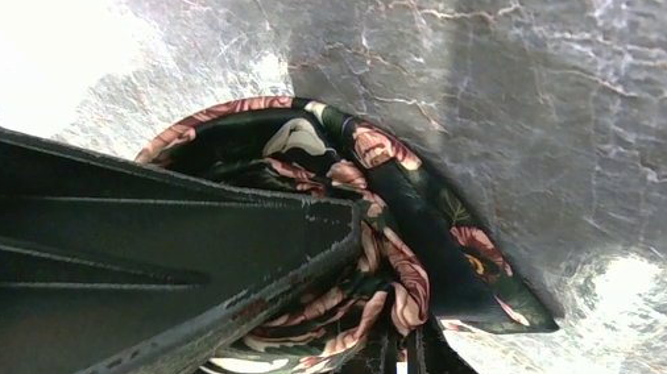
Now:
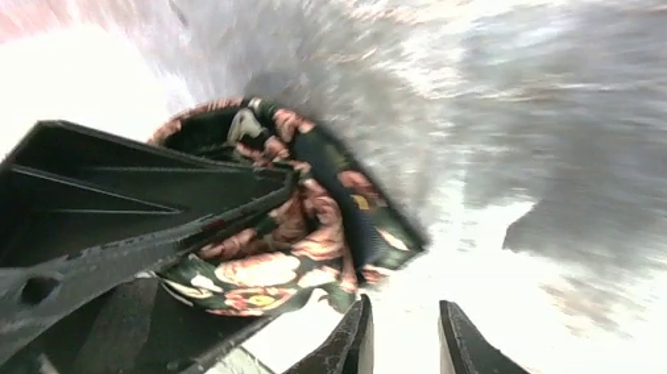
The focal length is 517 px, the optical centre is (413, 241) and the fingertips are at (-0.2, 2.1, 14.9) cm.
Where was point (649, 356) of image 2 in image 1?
out of view
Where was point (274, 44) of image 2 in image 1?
out of view
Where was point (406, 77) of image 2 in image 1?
[583, 54]
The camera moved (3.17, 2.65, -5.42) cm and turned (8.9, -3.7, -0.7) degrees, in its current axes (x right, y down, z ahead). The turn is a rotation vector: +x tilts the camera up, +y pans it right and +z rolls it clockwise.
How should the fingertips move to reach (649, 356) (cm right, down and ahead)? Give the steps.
Same point in image 1: out of view, so can't triangulate
Depth ~ 13.7 cm
Right of the camera = (x - centre x) * depth / focal length = (649 - 413) * 13.7 / 517 = 6.3 cm
Down from the camera = (y - centre y) * depth / focal length = (356 - 241) * 13.7 / 517 = 3.0 cm
From the fingertips = (right, down, depth) - fingertips = (6.3, 3.0, 13.7) - (-0.2, 2.1, 14.9) = (6.5, 0.9, -1.2) cm
Would closing now pinch that exact spot? no
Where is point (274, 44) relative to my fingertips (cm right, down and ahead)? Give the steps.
Same point in image 1: out of view, so can't triangulate
Depth ~ 15.5 cm
Right of the camera = (x - centre x) * depth / focal length = (274 - 413) * 15.5 / 517 = -4.2 cm
Down from the camera = (y - centre y) * depth / focal length = (44 - 241) * 15.5 / 517 = -5.9 cm
From the fingertips = (right, down, depth) - fingertips = (-4.2, -5.9, 15.5) - (-0.2, 2.1, 14.9) = (-4.0, -8.0, 0.6) cm
Would closing now pinch that exact spot? no
